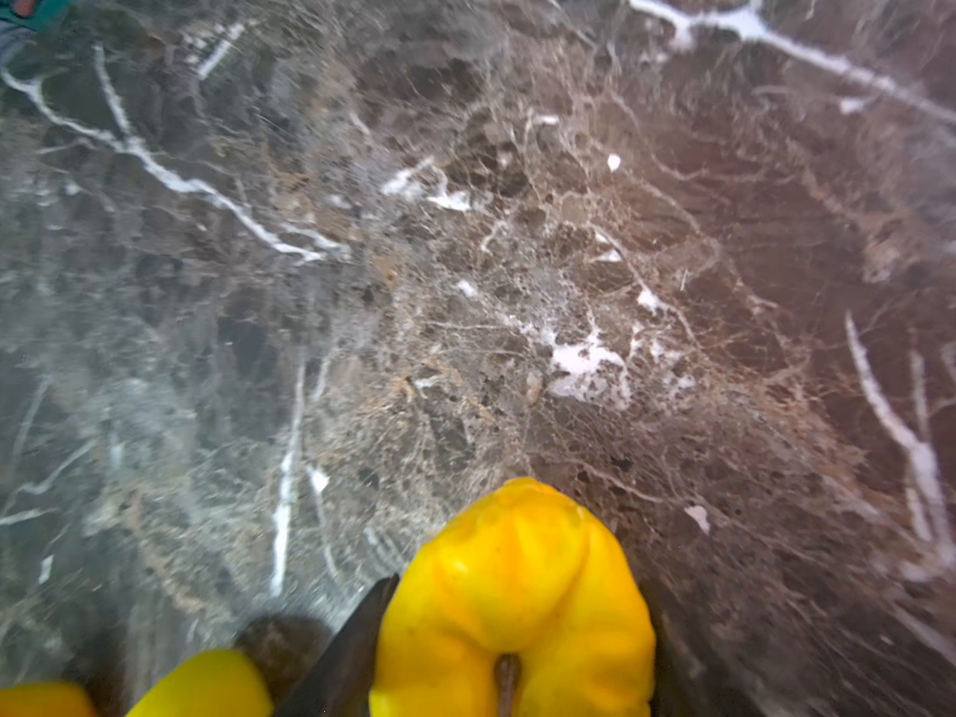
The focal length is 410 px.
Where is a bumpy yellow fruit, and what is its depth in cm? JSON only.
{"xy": [520, 584], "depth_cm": 7.4}
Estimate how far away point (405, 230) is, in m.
0.18
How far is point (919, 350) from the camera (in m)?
0.14
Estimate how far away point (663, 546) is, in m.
0.13
